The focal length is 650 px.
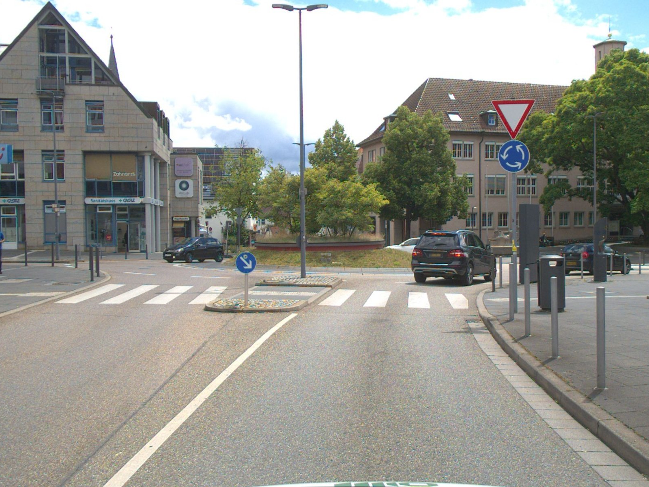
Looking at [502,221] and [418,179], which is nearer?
[418,179]

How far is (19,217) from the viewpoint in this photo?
1878 inches

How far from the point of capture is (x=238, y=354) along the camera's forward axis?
876 centimetres

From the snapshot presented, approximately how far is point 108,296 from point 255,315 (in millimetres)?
5797

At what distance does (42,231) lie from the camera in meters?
46.8

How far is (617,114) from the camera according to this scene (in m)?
48.9

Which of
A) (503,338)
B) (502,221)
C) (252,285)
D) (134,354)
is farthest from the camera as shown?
(502,221)

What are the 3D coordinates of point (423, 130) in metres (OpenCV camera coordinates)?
(8.61, -9.40, 56.69)

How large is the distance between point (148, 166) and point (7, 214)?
1056 cm

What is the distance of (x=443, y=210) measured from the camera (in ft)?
182

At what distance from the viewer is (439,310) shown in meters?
13.9

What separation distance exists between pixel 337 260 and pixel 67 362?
73.8 feet

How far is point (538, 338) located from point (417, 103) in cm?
6325

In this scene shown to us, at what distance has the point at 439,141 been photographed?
55.9 m

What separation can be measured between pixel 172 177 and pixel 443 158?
24394 mm

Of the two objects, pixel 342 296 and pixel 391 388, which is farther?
pixel 342 296

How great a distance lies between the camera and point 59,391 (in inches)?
266

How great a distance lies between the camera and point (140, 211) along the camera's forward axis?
5689 cm

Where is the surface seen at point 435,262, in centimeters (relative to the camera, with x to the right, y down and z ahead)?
(362, 59, 2121)

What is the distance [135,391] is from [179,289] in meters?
12.0

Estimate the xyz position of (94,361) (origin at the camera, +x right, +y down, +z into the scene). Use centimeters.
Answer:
(-292, 142, 845)

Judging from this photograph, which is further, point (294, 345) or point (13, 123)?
point (13, 123)

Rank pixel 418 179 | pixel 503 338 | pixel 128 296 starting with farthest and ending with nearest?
pixel 418 179 → pixel 128 296 → pixel 503 338
